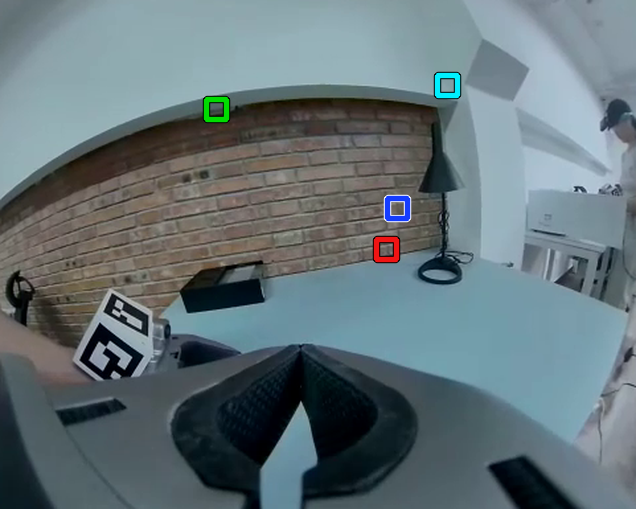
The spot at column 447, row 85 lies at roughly 62 centimeters from the camera.
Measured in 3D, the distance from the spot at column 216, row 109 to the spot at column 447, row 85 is 96 centimeters.
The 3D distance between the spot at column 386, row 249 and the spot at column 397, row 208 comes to 19 centimeters.
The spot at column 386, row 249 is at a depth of 88 centimeters.
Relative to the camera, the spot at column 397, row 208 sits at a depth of 84 centimeters.
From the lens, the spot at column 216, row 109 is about 56 centimeters away.
